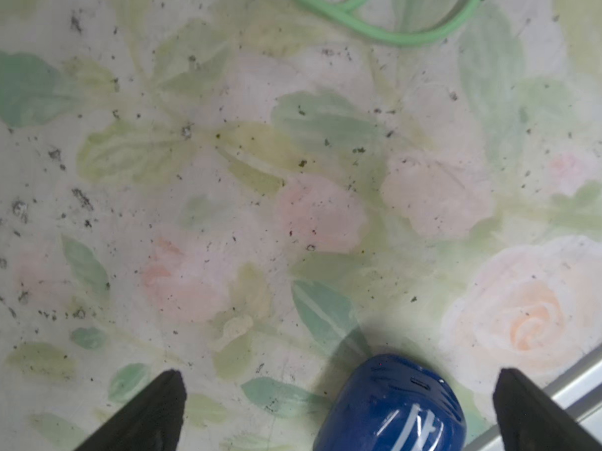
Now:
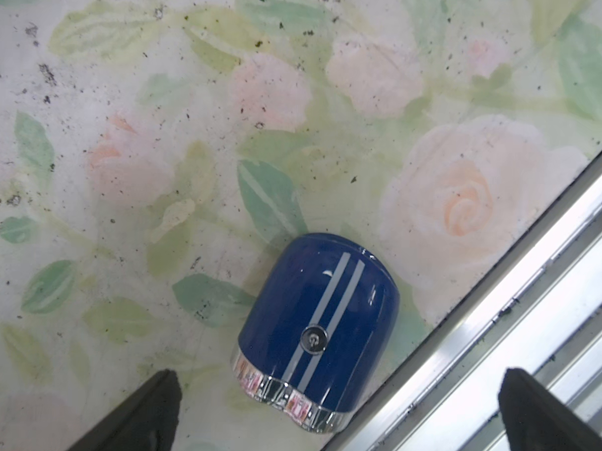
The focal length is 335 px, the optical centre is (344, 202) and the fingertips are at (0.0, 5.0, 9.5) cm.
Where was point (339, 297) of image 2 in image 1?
[410, 447]
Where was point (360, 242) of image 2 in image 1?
[420, 355]
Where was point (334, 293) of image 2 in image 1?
[405, 444]
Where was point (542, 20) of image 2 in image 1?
out of view
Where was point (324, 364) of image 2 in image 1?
out of view
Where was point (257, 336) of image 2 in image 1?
out of view
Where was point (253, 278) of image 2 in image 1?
[317, 382]
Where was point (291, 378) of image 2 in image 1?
out of view
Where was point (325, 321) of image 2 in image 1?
out of view
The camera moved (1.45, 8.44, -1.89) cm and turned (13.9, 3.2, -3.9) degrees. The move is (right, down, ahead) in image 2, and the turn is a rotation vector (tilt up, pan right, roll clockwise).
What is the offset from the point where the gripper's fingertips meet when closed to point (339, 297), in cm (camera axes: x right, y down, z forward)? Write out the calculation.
Same point in image 1: (410, 447)
Lens distortion: small
With the camera's turn undone = (410, 447) rotated by (-13.9, -3.2, 3.9) degrees = (381, 604)
Parallax in y = 604 - 297 = 307 px
Pixels from centre = 604 - 202 = 402 px
Depth = (focal length * move down - pixels from centre * move ahead) / parallax = (335 * 8.44 - 402 * (-1.89)) / 307 = (2827.4 - (-759.78)) / 307 = 3587.18 / 307 = 11.7 cm
Right of the camera: about -0.1 cm
Down from the camera: about 3.1 cm
Offset = (right, down, depth) - fingertips = (-0.1, 3.1, 11.7) - (0.0, 5.0, 9.5) = (-0.1, -1.9, 2.2) cm
Would closing now pinch that exact spot? no
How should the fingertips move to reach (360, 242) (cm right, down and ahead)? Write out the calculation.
Same point in image 1: (420, 355)
Lens distortion: small
With the camera's turn undone = (420, 355) rotated by (-13.9, -3.2, 3.9) degrees = (396, 471)
Parallax in y = 471 - 242 = 229 px
Pixels from centre = 471 - 202 = 269 px
Depth = (focal length * move down - pixels from centre * move ahead) / parallax = (335 * 8.44 - 269 * (-1.89)) / 229 = (2827.4 - (-508.41)) / 229 = 3335.81 / 229 = 14.6 cm
Right of the camera = (x - centre x) * depth / focal length = (360 - 344) * 14.6 / 335 = 0.7 cm
Down from the camera = (y - centre y) * depth / focal length = (242 - 202) * 14.6 / 335 = 1.7 cm
Offset = (right, down, depth) - fingertips = (0.7, 1.7, 14.6) - (0.0, 5.0, 9.5) = (0.7, -3.3, 5.1) cm
Would closing now pinch that exact spot? no
